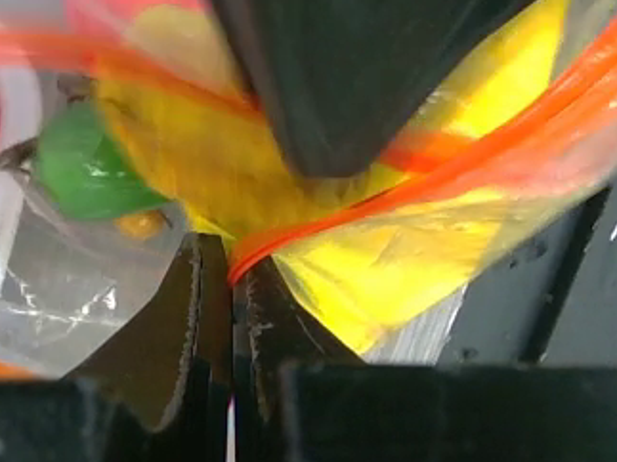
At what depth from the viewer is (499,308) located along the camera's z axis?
36.4 cm

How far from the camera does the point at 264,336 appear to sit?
0.307ft

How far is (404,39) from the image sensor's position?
85 millimetres

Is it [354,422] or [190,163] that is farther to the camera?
[190,163]

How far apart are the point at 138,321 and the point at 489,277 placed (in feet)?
0.94

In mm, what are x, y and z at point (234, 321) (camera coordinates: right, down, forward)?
(-10, 12, 103)

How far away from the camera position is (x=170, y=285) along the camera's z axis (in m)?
0.11

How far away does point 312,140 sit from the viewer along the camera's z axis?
0.09 meters

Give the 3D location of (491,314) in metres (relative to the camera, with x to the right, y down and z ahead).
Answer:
(0.085, 0.038, 0.364)

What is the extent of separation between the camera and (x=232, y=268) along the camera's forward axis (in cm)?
12.4

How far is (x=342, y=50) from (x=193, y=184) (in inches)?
2.73

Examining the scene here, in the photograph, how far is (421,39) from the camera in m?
0.09

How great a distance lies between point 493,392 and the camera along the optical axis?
0.04 metres

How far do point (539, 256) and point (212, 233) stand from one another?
0.824ft

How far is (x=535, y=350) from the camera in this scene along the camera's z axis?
14.23 inches

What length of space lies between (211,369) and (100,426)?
0.165 feet

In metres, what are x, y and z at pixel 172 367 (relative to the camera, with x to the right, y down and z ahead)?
(-0.015, 0.015, 0.083)

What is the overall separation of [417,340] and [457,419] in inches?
12.80
